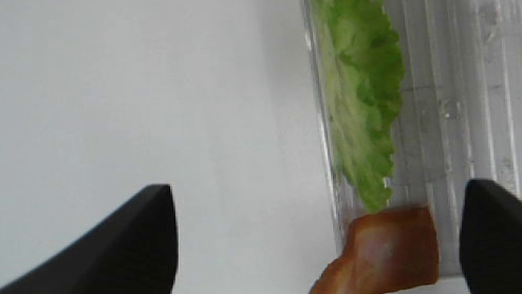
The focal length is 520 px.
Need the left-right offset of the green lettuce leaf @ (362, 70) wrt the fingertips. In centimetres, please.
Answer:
1.8 cm to the right.
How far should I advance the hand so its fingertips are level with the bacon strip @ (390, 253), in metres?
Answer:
0.123 m.
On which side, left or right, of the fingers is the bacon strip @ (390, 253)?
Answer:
Right.
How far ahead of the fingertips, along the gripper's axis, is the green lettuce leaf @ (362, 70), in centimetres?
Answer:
7.7 cm.
